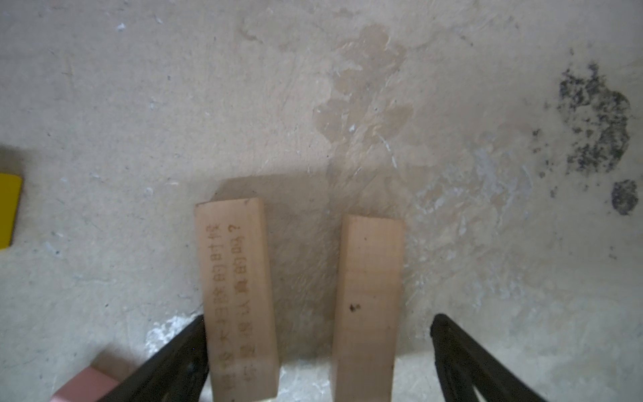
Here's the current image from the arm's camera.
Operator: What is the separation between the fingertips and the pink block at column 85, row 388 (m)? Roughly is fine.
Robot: Distance is 0.09m.
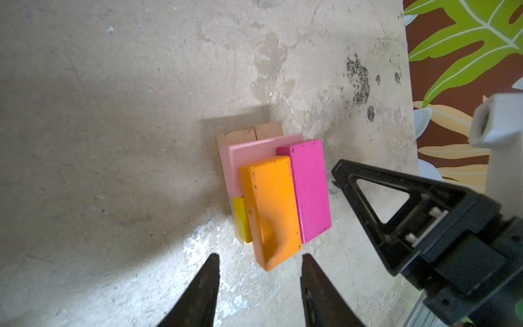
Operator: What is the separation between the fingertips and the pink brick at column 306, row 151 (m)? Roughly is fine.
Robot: Distance is 0.07m.
